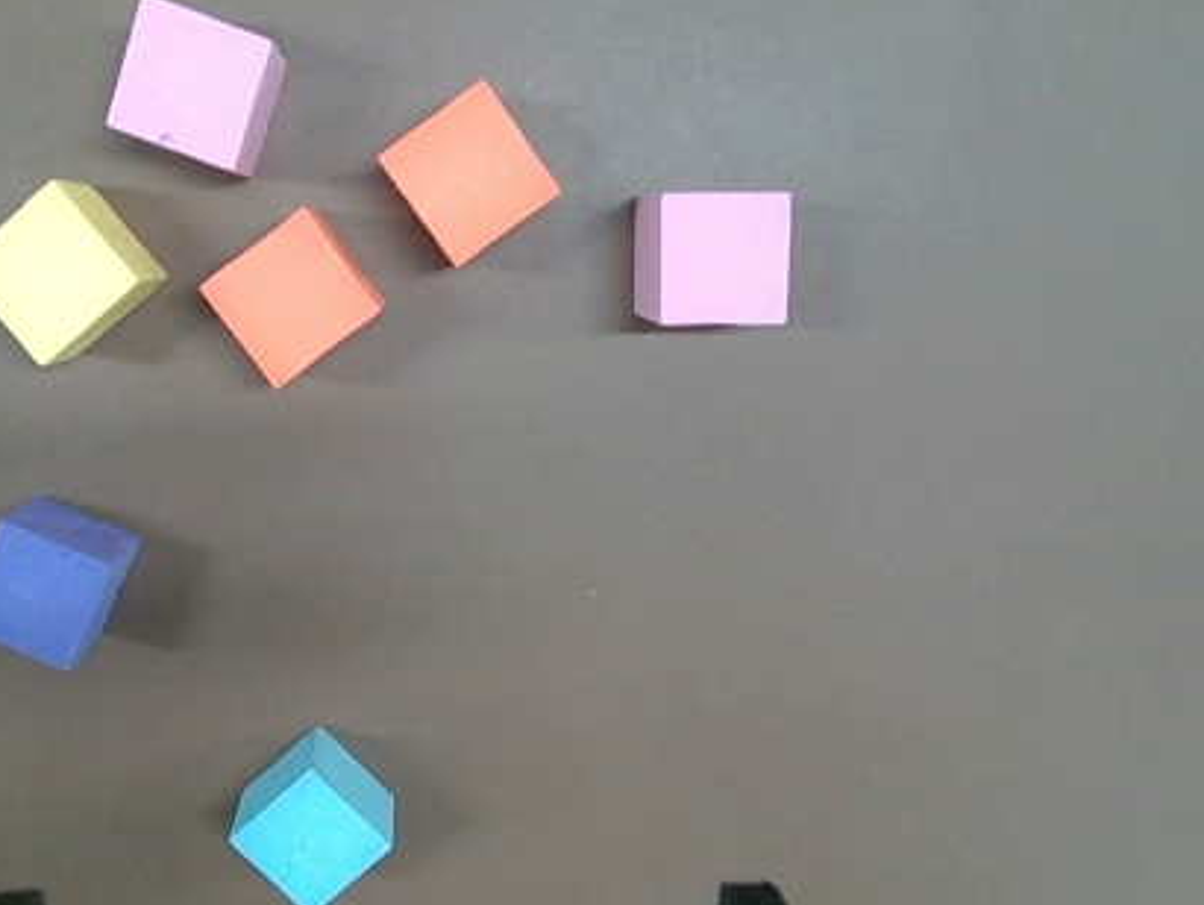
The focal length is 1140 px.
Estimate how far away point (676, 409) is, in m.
0.598
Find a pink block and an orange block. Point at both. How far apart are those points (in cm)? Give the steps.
Pink block: pixel (198, 86), depth ≈ 50.1 cm
Orange block: pixel (471, 174), depth ≈ 51.6 cm
Difference across the image ≈ 12.6 cm
Depth difference = 51.6 - 50.1 = 1.5 cm
Distance = sqrt(difference across the image^2 + depth difference^2) = sqrt(12.6^2 + 1.5^2) = 12.7 cm
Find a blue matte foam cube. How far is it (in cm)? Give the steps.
Location: (315, 821)
Edge pixels: (263, 874), (367, 770)
Size in pixels = sqrt((367 - 263)^2 + (874 - 770)^2) = 147 px
Actual size ≈ 7.5 cm
Depth = focal length * actual size / size in pixels = 1140 * 7.5 / 147 = 58.2 cm
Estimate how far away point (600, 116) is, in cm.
56.7
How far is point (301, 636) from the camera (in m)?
0.618
